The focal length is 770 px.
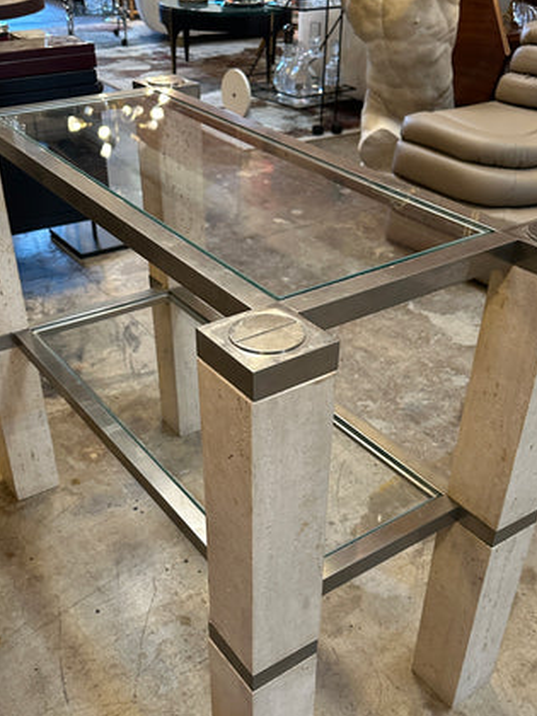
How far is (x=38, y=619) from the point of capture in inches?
60.0

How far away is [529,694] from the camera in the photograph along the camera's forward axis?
1392mm

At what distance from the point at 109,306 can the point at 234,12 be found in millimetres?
3794

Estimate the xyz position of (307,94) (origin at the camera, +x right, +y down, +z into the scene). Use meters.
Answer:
(0.25, -1.68, 5.08)

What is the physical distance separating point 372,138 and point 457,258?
306 centimetres

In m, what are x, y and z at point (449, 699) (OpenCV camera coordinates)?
(0.33, 0.62, 1.35)

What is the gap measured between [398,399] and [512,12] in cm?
277

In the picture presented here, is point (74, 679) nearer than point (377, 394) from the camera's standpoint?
Yes

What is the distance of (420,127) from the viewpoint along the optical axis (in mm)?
3080

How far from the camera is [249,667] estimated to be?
3.00 ft

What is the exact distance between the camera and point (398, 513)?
117 cm

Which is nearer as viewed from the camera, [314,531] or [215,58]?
[314,531]

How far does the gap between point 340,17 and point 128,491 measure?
3.73m

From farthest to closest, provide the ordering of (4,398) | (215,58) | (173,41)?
1. (215,58)
2. (173,41)
3. (4,398)

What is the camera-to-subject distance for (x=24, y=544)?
171cm

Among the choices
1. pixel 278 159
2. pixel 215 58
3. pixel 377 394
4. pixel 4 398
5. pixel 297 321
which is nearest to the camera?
pixel 297 321

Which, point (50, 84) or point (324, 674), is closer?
point (324, 674)

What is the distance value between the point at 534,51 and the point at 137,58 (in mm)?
3746

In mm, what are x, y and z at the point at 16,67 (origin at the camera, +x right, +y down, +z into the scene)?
(-782, -896, 2470)

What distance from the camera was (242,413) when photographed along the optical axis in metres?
0.73

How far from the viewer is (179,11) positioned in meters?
5.19

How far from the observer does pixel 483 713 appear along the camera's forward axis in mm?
1354

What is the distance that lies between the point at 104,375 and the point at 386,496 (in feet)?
2.18
